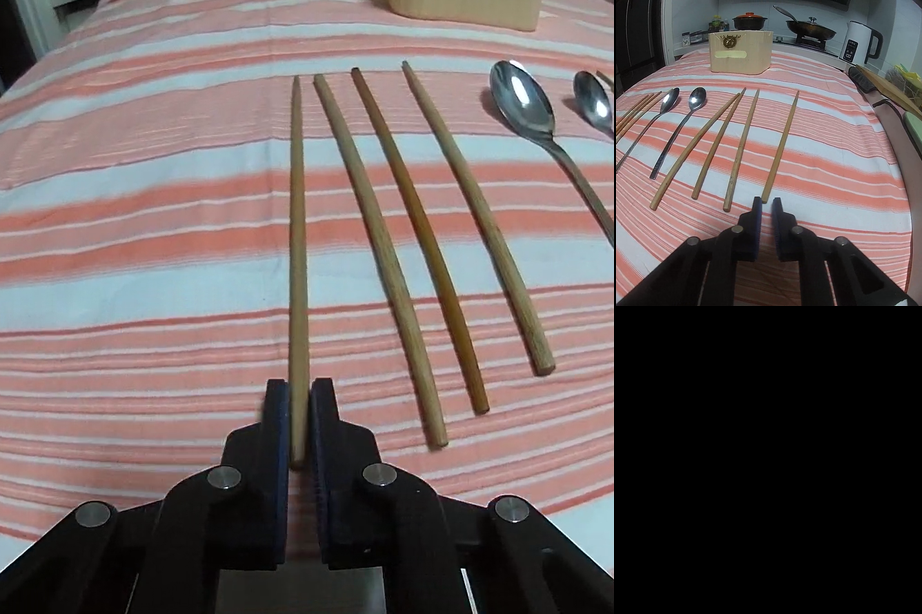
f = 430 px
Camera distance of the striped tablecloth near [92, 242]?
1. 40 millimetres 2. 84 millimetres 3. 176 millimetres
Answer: 3.
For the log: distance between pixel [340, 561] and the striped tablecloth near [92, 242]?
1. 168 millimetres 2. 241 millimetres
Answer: 1.
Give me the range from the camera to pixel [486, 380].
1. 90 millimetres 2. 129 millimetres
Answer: 2.
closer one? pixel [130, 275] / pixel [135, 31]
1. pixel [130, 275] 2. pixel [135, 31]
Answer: 1.
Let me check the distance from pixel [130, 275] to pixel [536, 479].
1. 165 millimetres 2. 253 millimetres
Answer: 1.
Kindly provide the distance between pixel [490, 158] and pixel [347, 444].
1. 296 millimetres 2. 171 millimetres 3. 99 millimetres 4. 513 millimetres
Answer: 2.
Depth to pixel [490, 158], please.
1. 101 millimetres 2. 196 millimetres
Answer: 2.
